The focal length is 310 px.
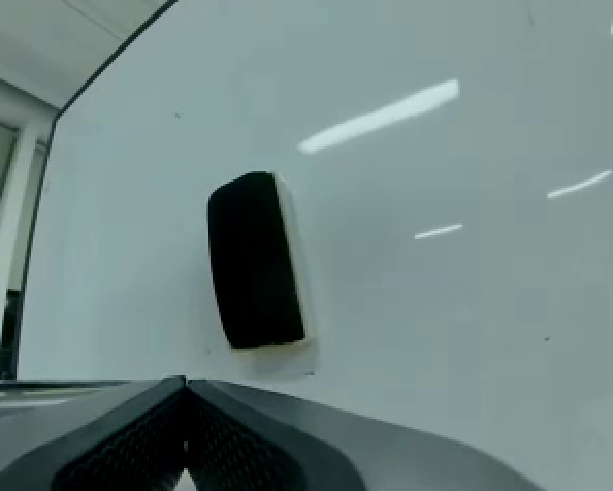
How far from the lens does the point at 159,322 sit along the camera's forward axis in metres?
0.25

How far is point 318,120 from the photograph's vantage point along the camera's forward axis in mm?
227

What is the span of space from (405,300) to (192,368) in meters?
0.16

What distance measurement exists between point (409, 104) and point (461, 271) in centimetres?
10.7

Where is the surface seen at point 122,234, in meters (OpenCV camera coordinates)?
(-0.196, -0.010, 0.297)

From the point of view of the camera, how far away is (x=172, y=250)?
26.0cm

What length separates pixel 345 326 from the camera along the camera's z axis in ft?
0.62

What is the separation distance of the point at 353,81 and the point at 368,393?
203 mm

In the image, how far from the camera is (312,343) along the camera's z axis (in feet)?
0.63

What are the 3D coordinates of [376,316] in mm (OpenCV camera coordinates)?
(40, 39, 183)

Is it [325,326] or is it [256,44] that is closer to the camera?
[325,326]

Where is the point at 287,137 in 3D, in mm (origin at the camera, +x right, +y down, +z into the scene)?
(-11, -82, 235)

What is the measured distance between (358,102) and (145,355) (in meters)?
0.27

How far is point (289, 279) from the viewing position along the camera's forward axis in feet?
0.61

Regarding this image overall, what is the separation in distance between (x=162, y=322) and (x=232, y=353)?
81 millimetres

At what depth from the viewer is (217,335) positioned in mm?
220

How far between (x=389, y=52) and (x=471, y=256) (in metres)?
0.15

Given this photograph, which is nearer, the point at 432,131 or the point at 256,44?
the point at 432,131

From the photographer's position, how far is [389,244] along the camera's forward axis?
0.623 feet

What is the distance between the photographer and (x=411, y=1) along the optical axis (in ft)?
0.70
